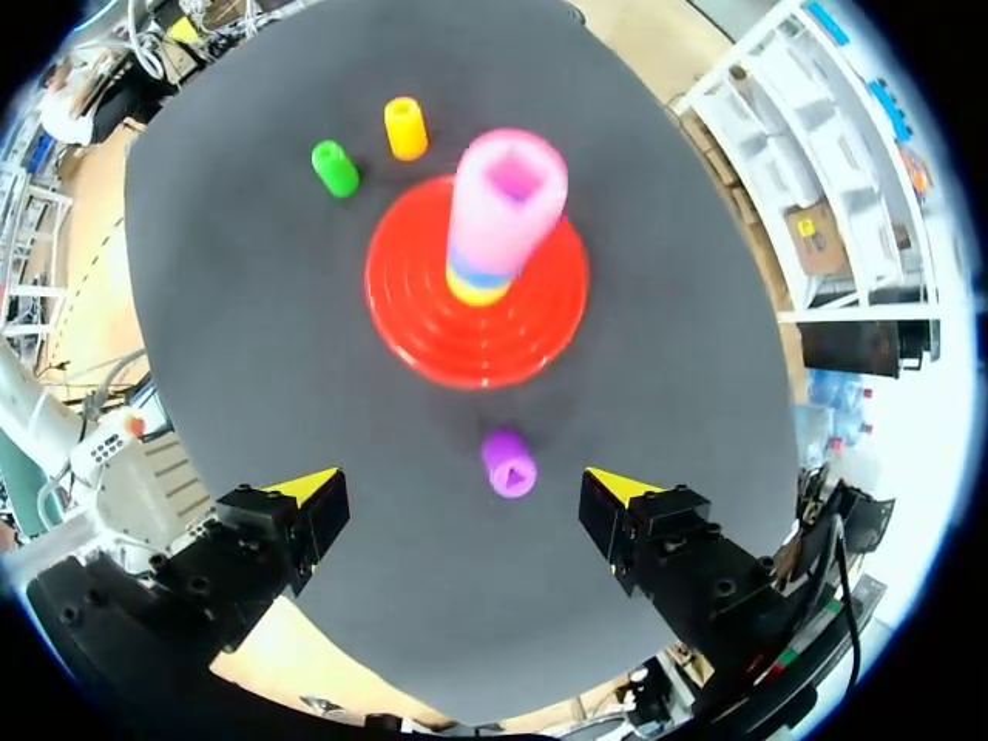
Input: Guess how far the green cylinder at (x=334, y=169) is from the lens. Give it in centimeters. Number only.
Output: 19.8
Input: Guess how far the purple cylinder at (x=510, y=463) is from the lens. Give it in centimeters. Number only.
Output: 20.0
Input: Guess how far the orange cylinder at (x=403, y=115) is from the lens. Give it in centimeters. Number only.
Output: 19.4
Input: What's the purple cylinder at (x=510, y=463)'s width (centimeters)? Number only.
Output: 2.9
